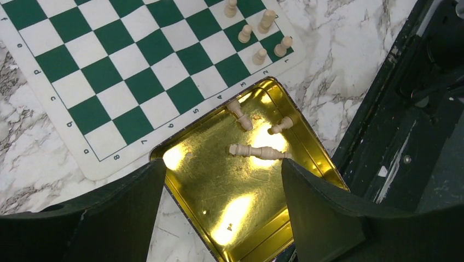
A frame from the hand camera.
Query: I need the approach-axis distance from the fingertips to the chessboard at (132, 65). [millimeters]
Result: 178
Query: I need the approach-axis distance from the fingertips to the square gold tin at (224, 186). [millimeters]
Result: 60
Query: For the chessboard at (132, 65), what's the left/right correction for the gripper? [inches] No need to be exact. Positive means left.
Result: 5
